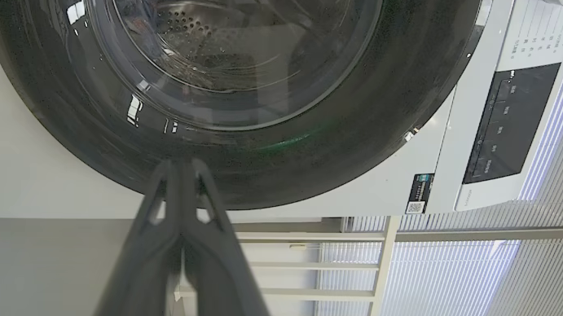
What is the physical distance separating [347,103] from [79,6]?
284 mm

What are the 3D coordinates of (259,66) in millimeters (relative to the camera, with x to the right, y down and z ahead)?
(-23, -96, 418)

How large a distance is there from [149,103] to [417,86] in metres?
0.266

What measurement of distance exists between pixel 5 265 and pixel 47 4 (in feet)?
1.920

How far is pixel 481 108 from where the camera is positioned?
0.456 meters

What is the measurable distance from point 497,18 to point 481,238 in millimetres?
1389

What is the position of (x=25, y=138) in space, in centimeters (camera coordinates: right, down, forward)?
(-30.6, -1.9, 42.7)

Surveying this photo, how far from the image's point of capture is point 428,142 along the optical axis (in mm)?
470

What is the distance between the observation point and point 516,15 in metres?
0.401

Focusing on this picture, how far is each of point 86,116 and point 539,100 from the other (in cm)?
47.2

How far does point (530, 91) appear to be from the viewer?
45.7cm

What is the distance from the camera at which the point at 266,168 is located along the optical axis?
1.434ft

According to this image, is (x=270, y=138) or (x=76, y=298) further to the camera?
(x=76, y=298)

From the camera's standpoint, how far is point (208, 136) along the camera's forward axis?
423 millimetres

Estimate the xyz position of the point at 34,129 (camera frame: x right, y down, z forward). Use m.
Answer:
(-0.290, -0.028, 0.421)

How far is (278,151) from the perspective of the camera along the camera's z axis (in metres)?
0.433

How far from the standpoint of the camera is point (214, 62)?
414 mm

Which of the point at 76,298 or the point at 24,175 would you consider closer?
the point at 24,175

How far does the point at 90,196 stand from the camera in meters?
0.487

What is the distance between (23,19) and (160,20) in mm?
135
